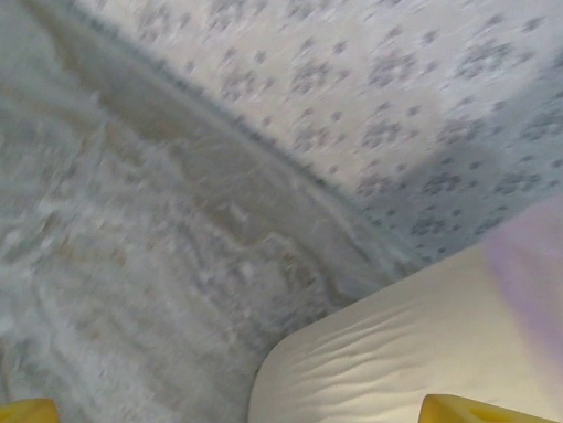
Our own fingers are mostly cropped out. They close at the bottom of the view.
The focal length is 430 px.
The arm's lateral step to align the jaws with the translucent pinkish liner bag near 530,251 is 14 centimetres right.
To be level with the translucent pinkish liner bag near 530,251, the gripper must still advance 12 centimetres.
